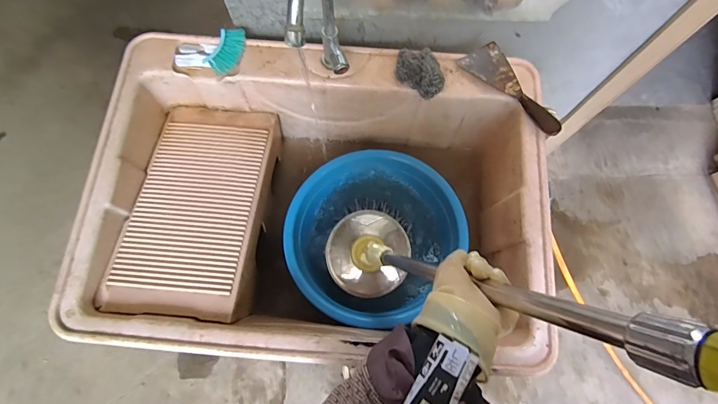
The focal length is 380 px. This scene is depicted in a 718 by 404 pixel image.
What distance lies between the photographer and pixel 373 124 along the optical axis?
84.0cm

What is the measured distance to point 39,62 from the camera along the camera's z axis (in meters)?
1.56

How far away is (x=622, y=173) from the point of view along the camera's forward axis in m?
1.53

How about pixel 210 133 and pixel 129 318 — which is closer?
pixel 129 318

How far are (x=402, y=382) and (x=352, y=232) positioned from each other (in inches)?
17.84

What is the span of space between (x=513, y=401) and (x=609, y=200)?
848 millimetres

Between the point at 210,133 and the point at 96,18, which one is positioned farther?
the point at 96,18

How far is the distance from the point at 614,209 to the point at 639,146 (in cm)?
28.9

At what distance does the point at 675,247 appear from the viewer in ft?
4.76

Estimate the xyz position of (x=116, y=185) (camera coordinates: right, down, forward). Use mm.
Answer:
(-413, -28, 654)

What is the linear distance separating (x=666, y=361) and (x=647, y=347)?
1.1 centimetres

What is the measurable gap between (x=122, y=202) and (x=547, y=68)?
929mm

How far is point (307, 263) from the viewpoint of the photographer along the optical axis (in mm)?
772

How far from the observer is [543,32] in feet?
2.56

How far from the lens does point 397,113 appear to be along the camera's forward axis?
791mm

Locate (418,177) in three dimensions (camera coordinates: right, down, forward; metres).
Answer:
(0.126, -0.053, 0.808)

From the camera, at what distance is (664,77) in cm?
154.7

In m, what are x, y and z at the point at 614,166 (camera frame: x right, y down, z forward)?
(1.017, -0.140, 1.529)

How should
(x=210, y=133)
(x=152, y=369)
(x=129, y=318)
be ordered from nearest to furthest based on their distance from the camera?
(x=129, y=318) < (x=210, y=133) < (x=152, y=369)

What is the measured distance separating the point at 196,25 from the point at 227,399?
1774 mm

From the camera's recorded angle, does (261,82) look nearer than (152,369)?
Yes

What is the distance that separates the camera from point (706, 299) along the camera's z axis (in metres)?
1.40

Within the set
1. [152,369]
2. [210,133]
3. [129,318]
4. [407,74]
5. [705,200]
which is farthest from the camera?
[705,200]
